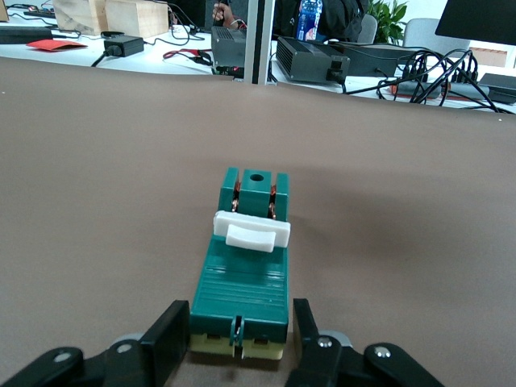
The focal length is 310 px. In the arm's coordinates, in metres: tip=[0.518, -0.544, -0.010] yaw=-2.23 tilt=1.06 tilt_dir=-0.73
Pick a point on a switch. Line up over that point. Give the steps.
Switch: at (246, 279)
Going straight down, the gripper lands at: (240, 315)
Gap right in the image ≈ 0.001 m
Gap up in the image ≈ -0.001 m
Image right, in the arm's axes = (cos(yaw), sin(yaw)) = (cos(-2.23), sin(-2.23)) = (-0.612, -0.790)
Image up, in the arm's axes = (-sin(yaw), cos(yaw)) = (0.790, -0.612)
Move = gap right × image right + gap up × image up = 0.001 × (-0.612, -0.790) + (-0.001) × (0.790, -0.612) = (-0.001, 0.000) m
New position = tip + move = (0.518, -0.544) + (-0.001, 0.000) = (0.517, -0.544) m
Length of the move = √((-0.001)² + 0.000²) = 0.001 m
Lined up before the move (within 0.02 m)? 0.001 < 0.02, so yes
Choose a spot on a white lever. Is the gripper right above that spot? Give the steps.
White lever: at (251, 233)
Going straight down, the gripper lands at: (240, 315)
Gap right in the image ≈ 0.001 m
Gap up in the image ≈ 0.010 m
Image right, in the arm's axes = (cos(yaw), sin(yaw)) = (cos(-2.23), sin(-2.23)) = (-0.612, -0.790)
Image up, in the arm's axes = (-sin(yaw), cos(yaw)) = (0.790, -0.612)
Move = gap right × image right + gap up × image up = 0.001 × (-0.612, -0.790) + 0.010 × (0.790, -0.612) = (0.007, -0.007) m
New position = tip + move = (0.518, -0.544) + (0.007, -0.007) = (0.525, -0.551) m
Length of the move = √(0.007² + (-0.007)²) = 0.010 m
Lined up (within 0.02 m)? 0.010 < 0.02, so yes
